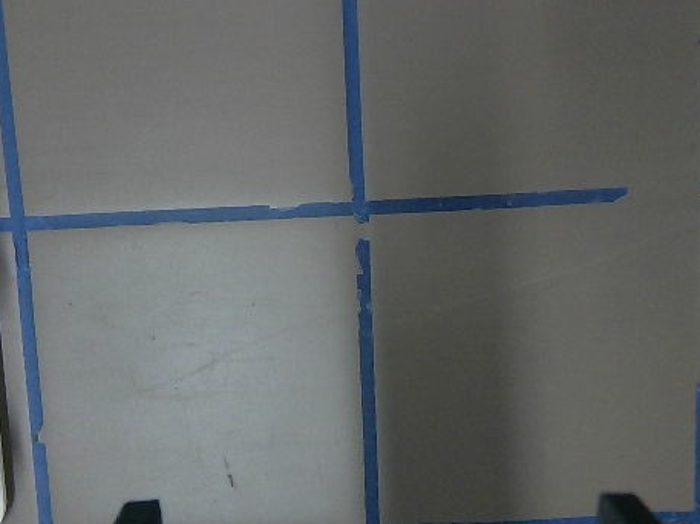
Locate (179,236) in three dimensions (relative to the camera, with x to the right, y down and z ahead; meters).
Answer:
(-0.120, -0.018, 0.495)

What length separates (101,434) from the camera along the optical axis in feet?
1.68

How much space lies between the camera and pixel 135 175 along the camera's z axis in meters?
0.49

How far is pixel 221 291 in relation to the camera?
501 mm

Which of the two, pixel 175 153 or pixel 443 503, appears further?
pixel 443 503

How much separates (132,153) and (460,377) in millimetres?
280

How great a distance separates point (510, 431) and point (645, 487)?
109 mm

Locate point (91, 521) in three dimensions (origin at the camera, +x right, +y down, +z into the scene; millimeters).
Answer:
(-191, 192, 519)

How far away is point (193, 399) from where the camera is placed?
51.0 cm

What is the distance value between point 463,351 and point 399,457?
0.298 ft

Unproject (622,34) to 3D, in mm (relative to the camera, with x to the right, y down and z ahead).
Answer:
(184, -154, 488)

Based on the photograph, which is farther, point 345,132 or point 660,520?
point 660,520

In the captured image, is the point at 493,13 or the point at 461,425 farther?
the point at 461,425

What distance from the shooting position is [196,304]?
0.50m

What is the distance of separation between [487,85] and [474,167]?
57mm

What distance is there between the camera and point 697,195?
0.50 m

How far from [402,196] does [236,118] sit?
127mm

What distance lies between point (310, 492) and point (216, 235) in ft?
0.66

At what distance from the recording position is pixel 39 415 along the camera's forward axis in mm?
508

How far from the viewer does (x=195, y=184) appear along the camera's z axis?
49.1 centimetres

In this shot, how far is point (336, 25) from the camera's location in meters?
0.48
